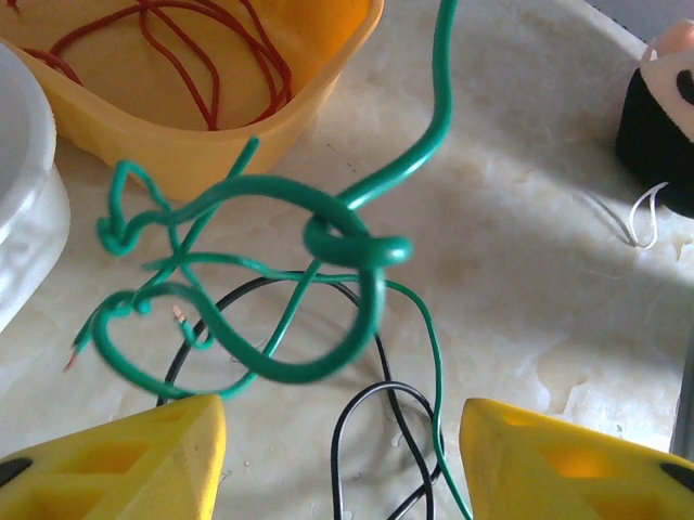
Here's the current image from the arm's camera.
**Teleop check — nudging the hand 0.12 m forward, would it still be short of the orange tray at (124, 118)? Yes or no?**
No

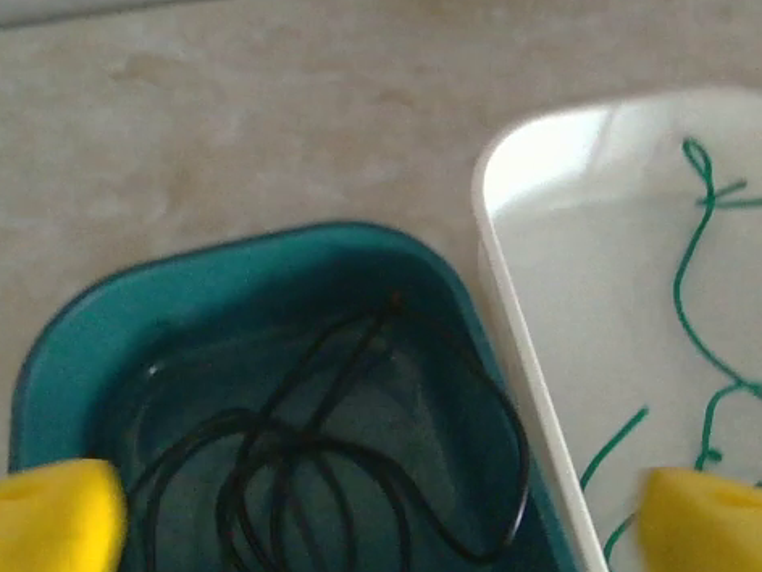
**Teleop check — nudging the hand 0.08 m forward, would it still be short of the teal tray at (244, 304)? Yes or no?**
Yes

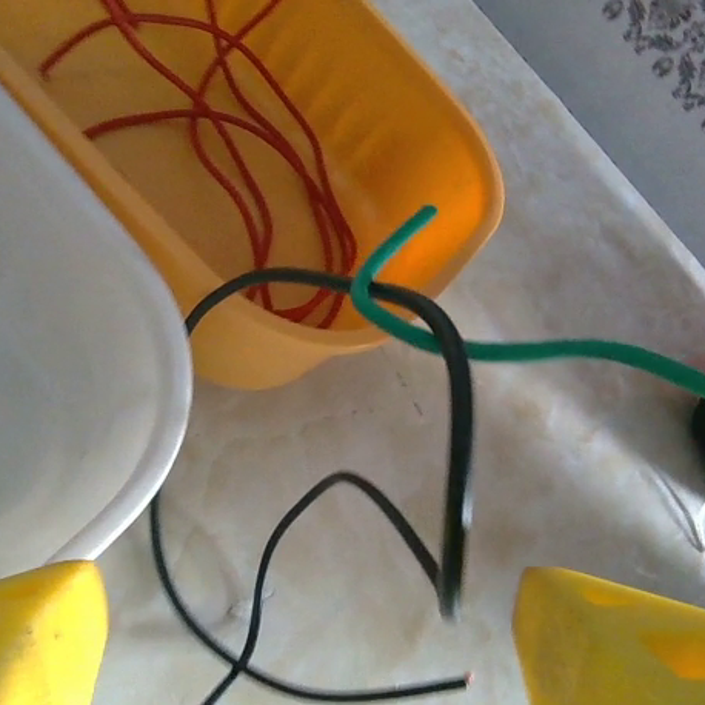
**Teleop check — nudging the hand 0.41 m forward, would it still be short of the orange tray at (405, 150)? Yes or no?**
No

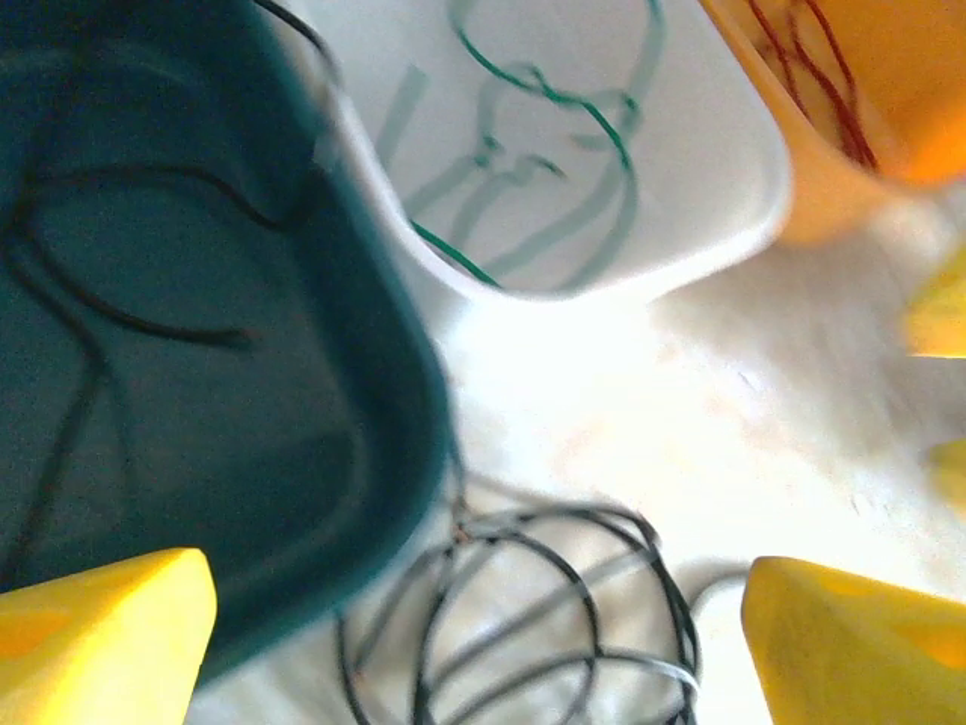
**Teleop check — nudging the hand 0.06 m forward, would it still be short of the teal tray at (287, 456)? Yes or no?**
Yes

